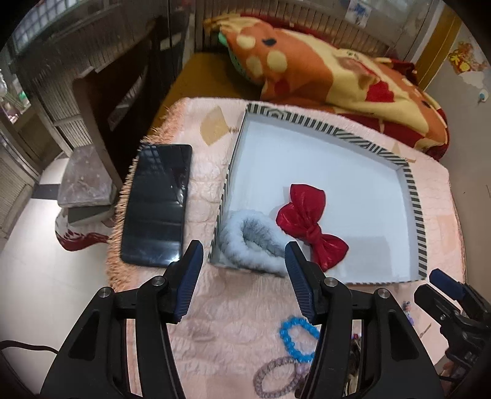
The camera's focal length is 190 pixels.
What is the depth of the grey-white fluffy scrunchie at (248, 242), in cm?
17.1
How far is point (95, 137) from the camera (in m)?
0.23
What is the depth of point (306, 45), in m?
0.24
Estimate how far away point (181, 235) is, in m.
0.20
